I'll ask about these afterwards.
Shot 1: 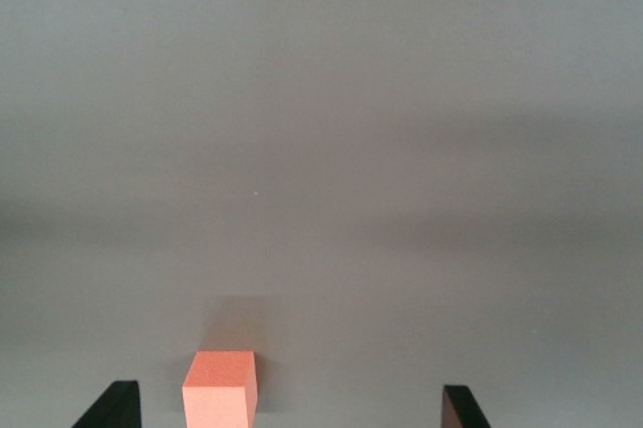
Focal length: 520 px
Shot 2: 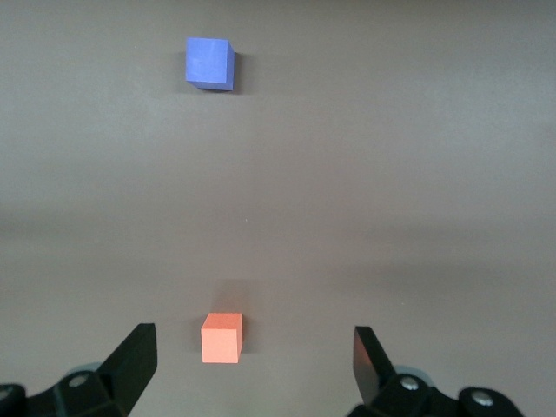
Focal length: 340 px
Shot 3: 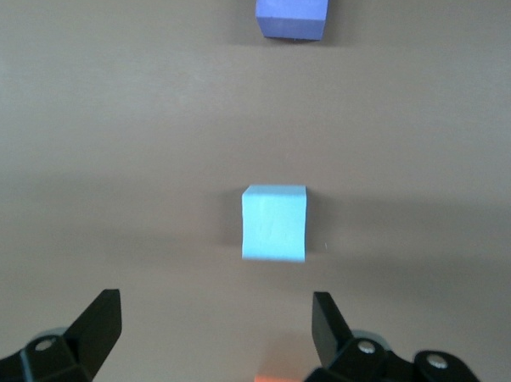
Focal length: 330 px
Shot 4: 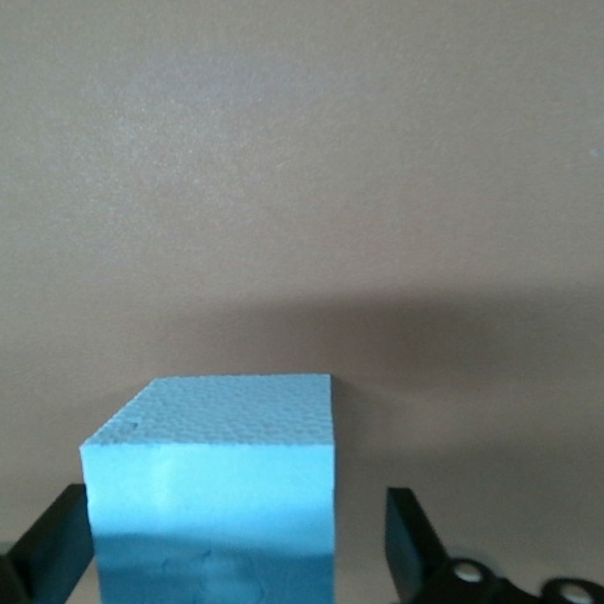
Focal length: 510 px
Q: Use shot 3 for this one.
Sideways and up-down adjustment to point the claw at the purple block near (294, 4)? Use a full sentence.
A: Depth aside, aligning with the purple block near (294, 4) needs a move of 5.7cm to the right and 19.4cm up.
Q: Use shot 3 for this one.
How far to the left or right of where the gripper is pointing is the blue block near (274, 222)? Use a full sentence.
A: The left/right gap between the gripper fingers and the blue block near (274, 222) measures 4.2cm to the right.
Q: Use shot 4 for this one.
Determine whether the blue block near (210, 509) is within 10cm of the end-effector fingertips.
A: yes
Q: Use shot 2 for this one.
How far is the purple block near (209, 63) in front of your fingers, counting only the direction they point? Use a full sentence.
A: The fingertips would draw even with the purple block near (209, 63) after a forward move of 35.0cm.
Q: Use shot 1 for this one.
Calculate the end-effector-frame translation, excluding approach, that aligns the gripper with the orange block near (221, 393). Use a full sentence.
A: Aiming the tool tip at the orange block near (221, 393) without moving forward requires 8.9cm to the left and 15.4cm down.
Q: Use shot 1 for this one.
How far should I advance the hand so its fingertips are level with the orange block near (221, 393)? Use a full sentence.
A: Projected onto the approach axis, the distance from the fingertips to the orange block near (221, 393) comes to 30.6cm.
